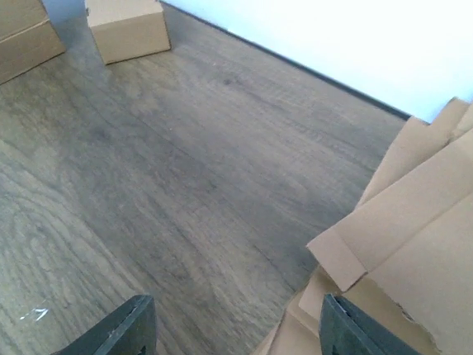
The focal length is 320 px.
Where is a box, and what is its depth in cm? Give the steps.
Pixel: (129, 28)
Edges: (92, 33), (163, 17)
Apparent size = √((163 - 92)² + (33 - 17)²) = 73 px
Physical size ≈ 10.7 cm
Depth = focal length · physical size / apparent size = 320 · 10.7 / 73 = 46.9 cm
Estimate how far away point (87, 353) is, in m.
0.062
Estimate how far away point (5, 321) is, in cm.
28.4
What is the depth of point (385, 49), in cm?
39.7
